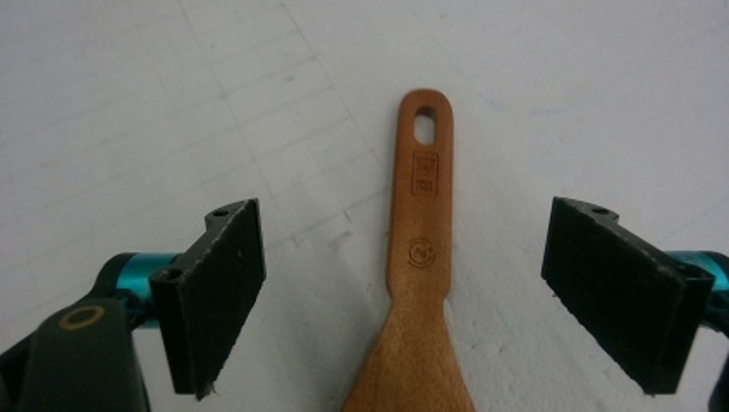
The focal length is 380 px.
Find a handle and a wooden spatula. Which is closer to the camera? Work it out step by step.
Handle: pixel (422, 208), depth ≈ 14.8 cm
Wooden spatula: pixel (408, 380), depth ≈ 12.8 cm
Compare the depths: 12.8 < 14.8
Closer: wooden spatula
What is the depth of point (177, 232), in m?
0.15
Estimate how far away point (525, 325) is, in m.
0.14
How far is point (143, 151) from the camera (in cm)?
16.3
